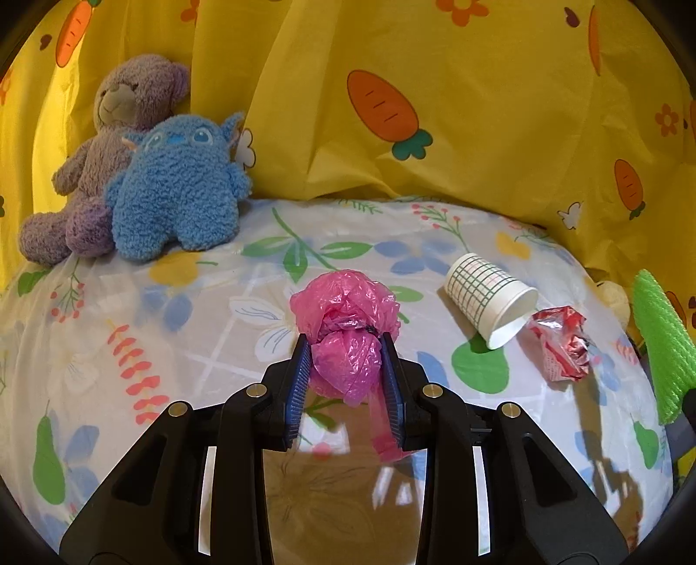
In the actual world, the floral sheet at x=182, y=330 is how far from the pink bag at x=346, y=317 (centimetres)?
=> Around 16.5 centimeters.
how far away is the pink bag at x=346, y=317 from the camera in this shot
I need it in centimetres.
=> Around 10.5 centimeters.
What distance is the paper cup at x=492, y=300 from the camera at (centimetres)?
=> Around 18.9 centimeters.
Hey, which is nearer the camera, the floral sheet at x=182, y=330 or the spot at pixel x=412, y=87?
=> The floral sheet at x=182, y=330.
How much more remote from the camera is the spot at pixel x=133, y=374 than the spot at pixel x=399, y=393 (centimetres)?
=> Around 7.3 centimeters.
